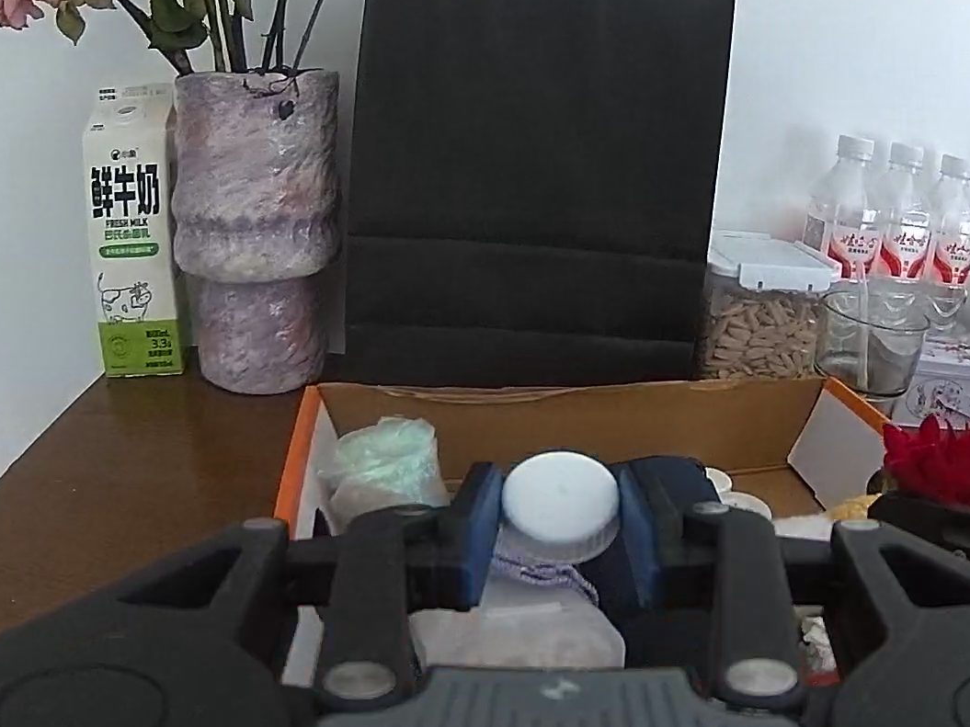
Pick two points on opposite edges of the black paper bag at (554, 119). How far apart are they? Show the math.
Physical size ~ 25.2 cm
Opposite edges: (355, 104), (720, 132)
Apparent size = sqrt((720 - 355)**2 + (132 - 104)**2) = 366 px
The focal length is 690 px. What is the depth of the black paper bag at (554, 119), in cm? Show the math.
Depth = focal length * physical size / apparent size = 690 * 25.2 / 366 = 47.5 cm
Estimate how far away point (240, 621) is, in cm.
6.7
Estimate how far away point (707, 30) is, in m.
0.43
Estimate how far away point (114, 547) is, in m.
0.31
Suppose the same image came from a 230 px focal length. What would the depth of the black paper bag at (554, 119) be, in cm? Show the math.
Depth = focal length * physical size / apparent size = 230 * 25.2 / 366 = 15.8 cm
